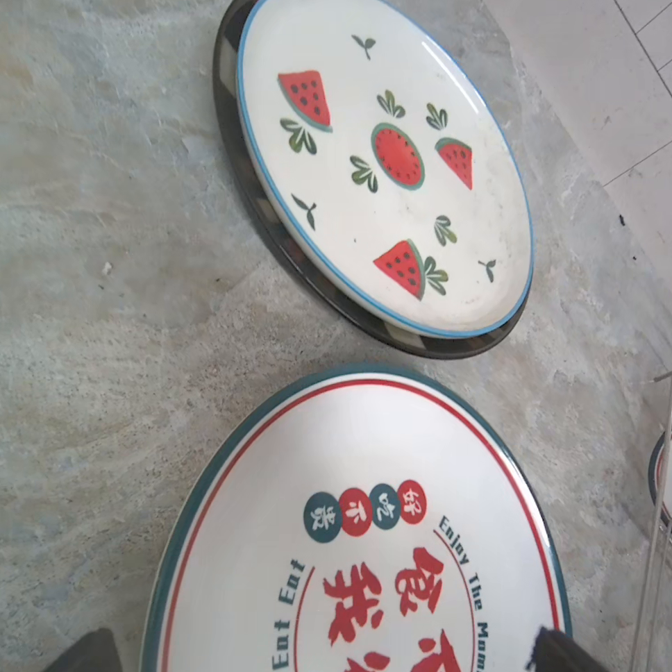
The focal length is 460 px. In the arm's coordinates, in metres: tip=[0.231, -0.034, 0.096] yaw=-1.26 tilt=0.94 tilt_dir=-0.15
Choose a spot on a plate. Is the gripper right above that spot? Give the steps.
Plate: at (357, 594)
Going straight down, the gripper lands at: (212, 626)
Gap right in the picture: about 0.062 m
Gap up in the picture: about 0.005 m
Picture right, in the arm's axes = (cos(yaw), sin(yaw)) = (cos(-1.26), sin(-1.26)) = (0.306, -0.952)
Picture up, in the arm's axes = (-sin(yaw), cos(yaw)) = (0.952, 0.306)
Move = gap right * picture right + gap up * picture up = 0.062 * (0.306, -0.952) + 0.005 * (0.952, 0.306) = (0.024, -0.057) m
Target = tip + move = (0.231, -0.034) + (0.024, -0.057) = (0.255, -0.091) m
Length of the move = sqrt(0.024^2 + (-0.057)^2) = 0.062 m
Lined up (within 0.02 m)? 0.062 >= 0.02, so no
